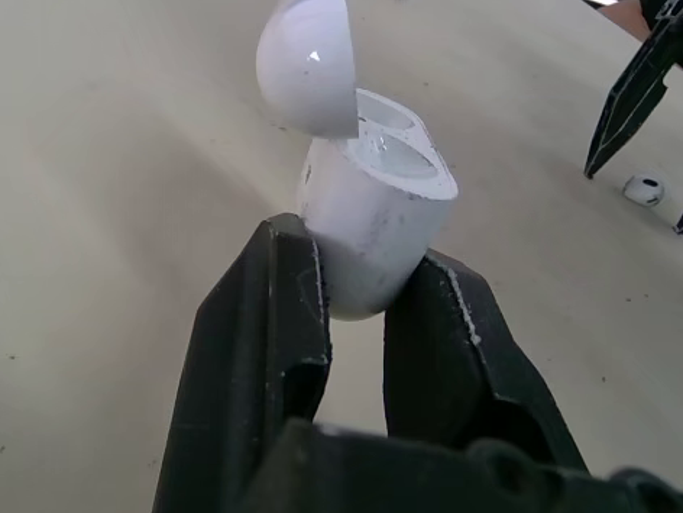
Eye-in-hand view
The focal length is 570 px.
Would you say the surface at 306,223 sits under 4.5cm away from the camera?
A. Yes B. No
B.
In this picture, how far from the camera is the surface at 440,287?
A. 1.8cm B. 3.7cm C. 7.7cm
C.
Estimate depth: the surface at 284,47.
A. 9.7cm B. 6.9cm C. 3.5cm D. 4.9cm
B.
Need the camera-distance difference: the surface at 77,405 minus the surface at 334,122.
A. 6.6cm B. 3.0cm
B.
Which is the closer of the two, the surface at 88,325 or the surface at 544,102?
A. the surface at 88,325 B. the surface at 544,102
A.
How far would I have to move to get from the surface at 440,287 to the surface at 284,47 in a straight line?
A. 15.5cm B. 31.7cm C. 7.6cm D. 3.7cm
D.
The surface at 544,102 to the surface at 77,405, how far?
A. 6.3cm B. 13.6cm C. 29.6cm D. 64.5cm
C.
